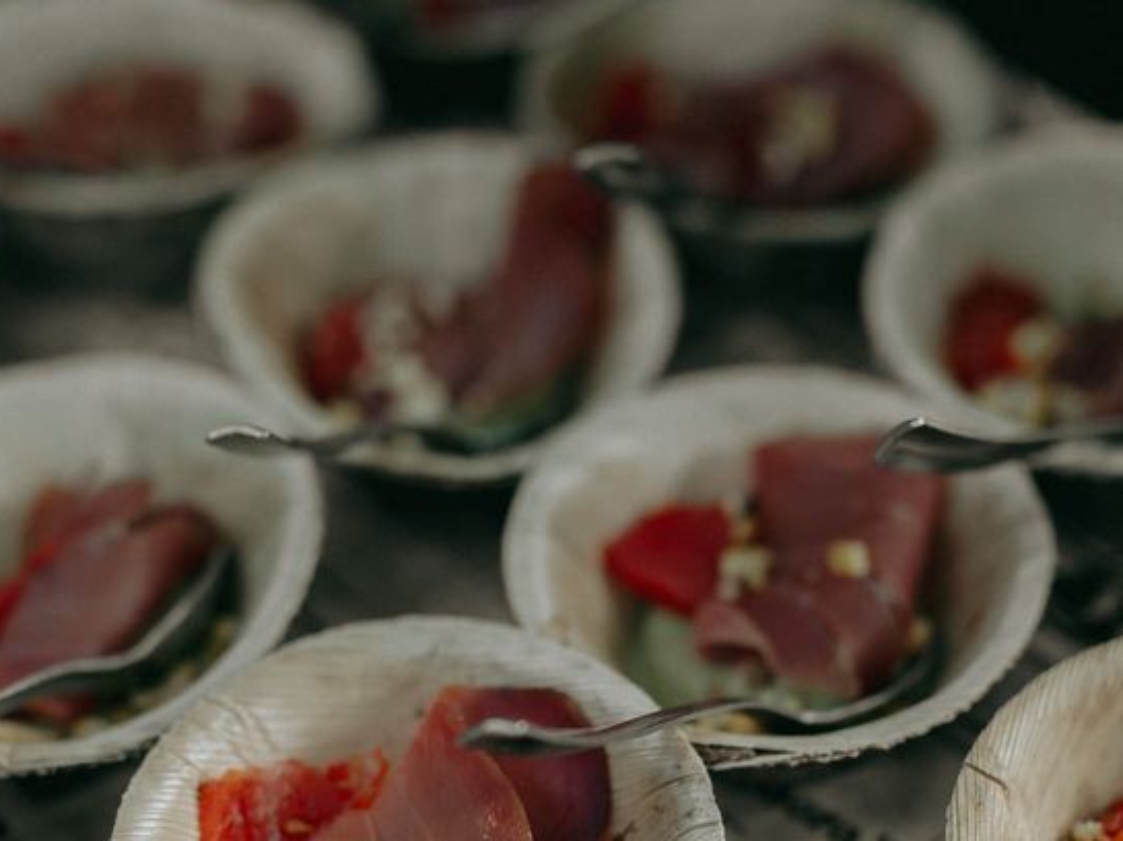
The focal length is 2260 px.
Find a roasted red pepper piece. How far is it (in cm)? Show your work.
Pixel: (672, 555)
Edges: (617, 580), (728, 530)
Apparent span = √((728 − 617)² + (580 − 530)²) = 122 px
Physical span ≈ 2.7 cm
Distance from the camera = focal length × physical span / apparent span = 2260 × 2.7 / 122 = 50.0 cm
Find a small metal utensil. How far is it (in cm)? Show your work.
Pixel: (681, 714)
Edges: (462, 743), (928, 673)
Apparent span = √((928 − 462)² + (743 − 673)²) = 471 px
Physical span ≈ 8.9 cm
Distance from the camera = focal length × physical span / apparent span = 2260 × 8.9 / 471 = 42.7 cm
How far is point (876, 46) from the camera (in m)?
0.655
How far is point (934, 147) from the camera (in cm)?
62.5
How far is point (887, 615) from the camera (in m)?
0.480
